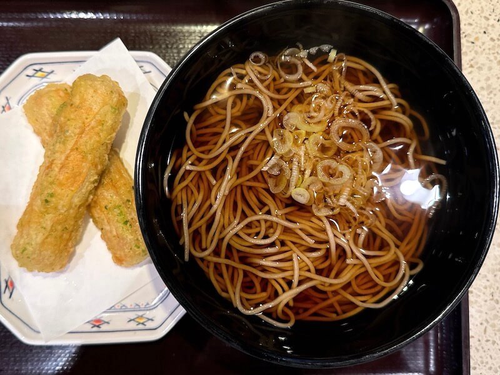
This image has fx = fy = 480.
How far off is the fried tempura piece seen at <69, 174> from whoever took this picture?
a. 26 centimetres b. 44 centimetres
a.
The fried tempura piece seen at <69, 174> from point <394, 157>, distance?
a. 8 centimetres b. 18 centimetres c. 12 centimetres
b.
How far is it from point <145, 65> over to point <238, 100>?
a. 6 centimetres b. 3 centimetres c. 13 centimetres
a.
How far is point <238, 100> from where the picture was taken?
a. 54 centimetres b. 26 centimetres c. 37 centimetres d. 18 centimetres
b.
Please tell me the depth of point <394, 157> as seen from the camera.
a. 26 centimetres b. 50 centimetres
a.
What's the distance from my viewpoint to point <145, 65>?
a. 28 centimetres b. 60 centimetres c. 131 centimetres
a.
